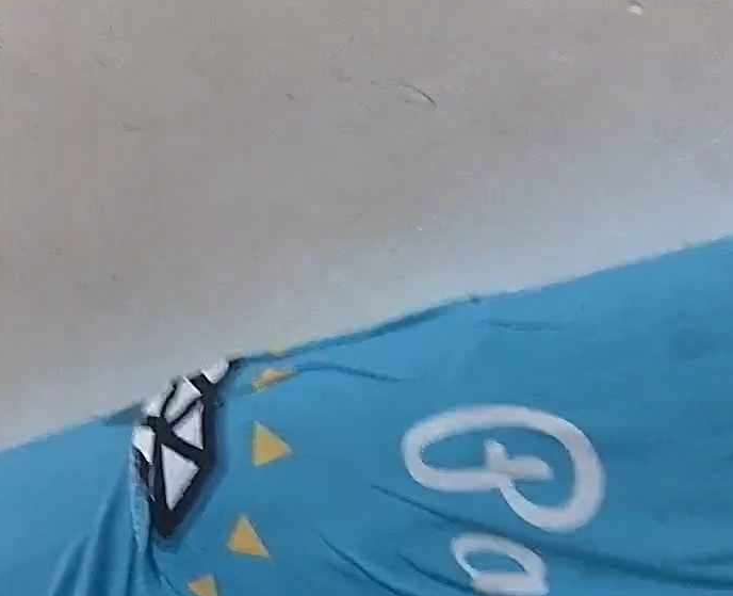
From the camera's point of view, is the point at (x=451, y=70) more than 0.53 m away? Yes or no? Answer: No.
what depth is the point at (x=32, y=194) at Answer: 47.7 cm.
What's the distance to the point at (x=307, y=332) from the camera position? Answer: 45.8 cm.
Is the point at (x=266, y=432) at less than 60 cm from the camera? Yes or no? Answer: Yes.
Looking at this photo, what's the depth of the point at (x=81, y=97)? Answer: 45.6 cm.
